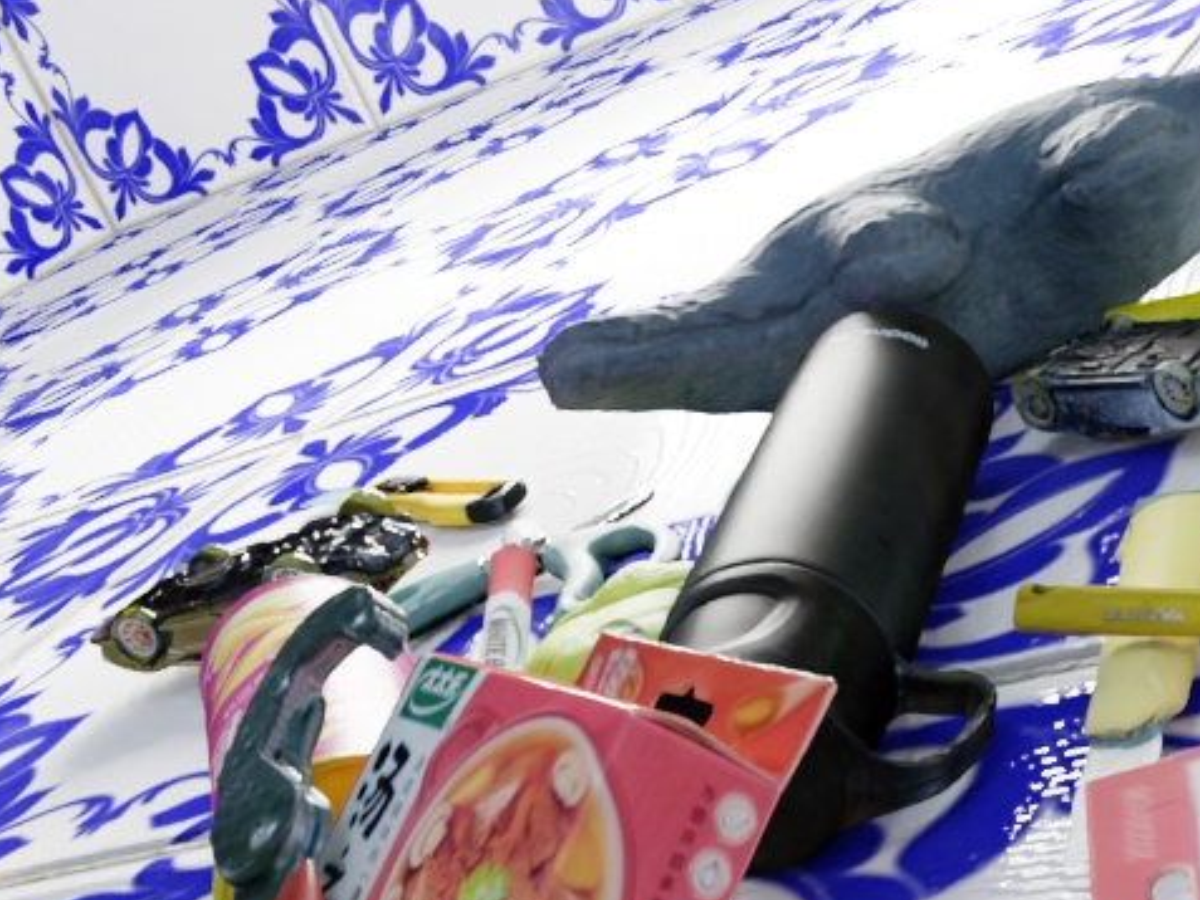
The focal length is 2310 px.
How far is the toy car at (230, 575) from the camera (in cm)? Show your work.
Edges: (94, 643), (412, 523)
Real size parallel to the image plane ~ 13.9 cm
Size in the image = sqrt((412 - 94)**2 + (643 - 523)**2) = 340 px
Distance = focal length * real size / size in the image = 2310 * 13.9 / 340 = 94.4 cm
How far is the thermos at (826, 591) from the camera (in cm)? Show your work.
Edges: (830, 327), (826, 845)
Real size parallel to the image plane ~ 14.7 cm
Size in the image = sqrt((830 - 826)**2 + (845 - 327)**2) = 518 px
Distance = focal length * real size / size in the image = 2310 * 14.7 / 518 = 65.6 cm
